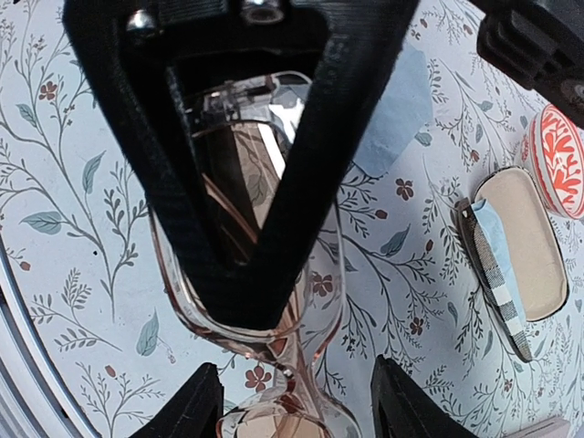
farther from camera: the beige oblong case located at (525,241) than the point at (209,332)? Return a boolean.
True
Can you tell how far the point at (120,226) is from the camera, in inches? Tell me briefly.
6.6 inches, roughly.
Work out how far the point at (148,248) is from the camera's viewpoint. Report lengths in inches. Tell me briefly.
Depth: 6.8 inches.
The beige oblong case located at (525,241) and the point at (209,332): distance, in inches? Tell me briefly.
I get 10.9 inches.
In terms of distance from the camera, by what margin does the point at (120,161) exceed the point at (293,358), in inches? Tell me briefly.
Looks like 3.9 inches.
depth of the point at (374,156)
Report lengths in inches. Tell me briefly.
Depth: 8.6 inches.
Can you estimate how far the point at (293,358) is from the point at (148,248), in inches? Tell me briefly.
It comes to 5.2 inches.
